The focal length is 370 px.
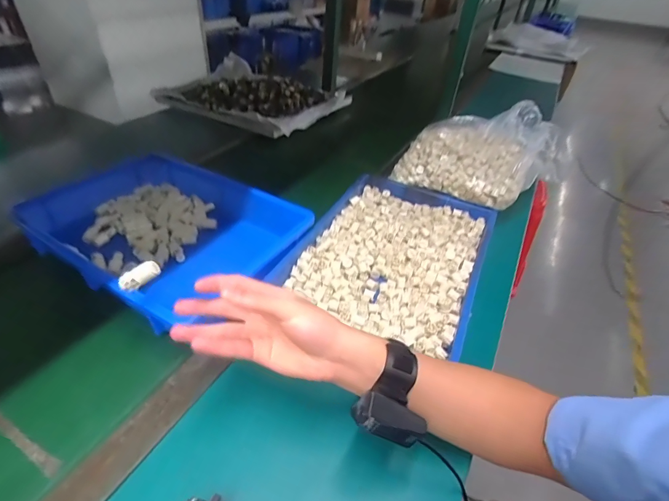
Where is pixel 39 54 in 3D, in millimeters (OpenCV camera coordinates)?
(-1681, -1118, 2086)

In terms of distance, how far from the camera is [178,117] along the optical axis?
44.58 inches

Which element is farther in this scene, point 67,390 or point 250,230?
point 250,230

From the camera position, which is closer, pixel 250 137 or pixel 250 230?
pixel 250 230

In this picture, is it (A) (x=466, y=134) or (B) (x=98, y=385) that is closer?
(B) (x=98, y=385)

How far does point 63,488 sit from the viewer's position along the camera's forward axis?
36.3cm

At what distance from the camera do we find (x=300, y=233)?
60.4 centimetres

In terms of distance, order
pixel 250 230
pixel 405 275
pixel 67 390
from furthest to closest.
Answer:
pixel 250 230 > pixel 405 275 > pixel 67 390

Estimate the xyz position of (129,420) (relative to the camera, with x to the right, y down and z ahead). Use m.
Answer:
(-0.232, 0.193, 0.415)

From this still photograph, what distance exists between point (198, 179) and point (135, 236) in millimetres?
165

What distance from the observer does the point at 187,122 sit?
43.94 inches

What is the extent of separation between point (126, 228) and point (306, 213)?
33.2 centimetres

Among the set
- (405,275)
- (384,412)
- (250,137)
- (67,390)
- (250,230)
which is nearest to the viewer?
(384,412)

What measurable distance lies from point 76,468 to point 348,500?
0.924 feet

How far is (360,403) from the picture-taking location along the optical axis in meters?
0.335

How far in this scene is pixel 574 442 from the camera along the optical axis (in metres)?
0.333

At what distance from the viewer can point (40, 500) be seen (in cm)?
35.7

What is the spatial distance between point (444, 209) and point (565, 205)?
1747 millimetres

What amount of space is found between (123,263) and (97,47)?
2147 millimetres

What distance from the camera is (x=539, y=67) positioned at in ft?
6.724

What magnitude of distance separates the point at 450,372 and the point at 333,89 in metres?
1.295

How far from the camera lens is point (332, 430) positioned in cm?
41.0

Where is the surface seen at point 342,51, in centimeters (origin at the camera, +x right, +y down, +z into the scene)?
(4.0, -103.3, 190.4)
